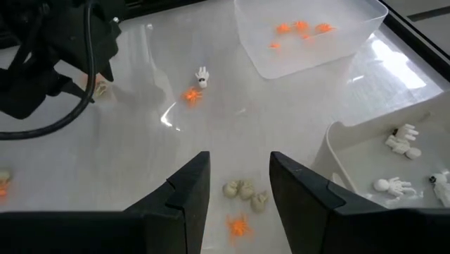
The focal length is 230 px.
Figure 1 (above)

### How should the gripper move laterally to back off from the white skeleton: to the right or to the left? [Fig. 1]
left

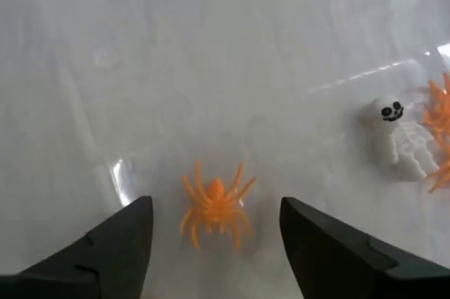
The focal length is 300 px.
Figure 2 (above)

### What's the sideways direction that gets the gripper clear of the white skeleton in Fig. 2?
left

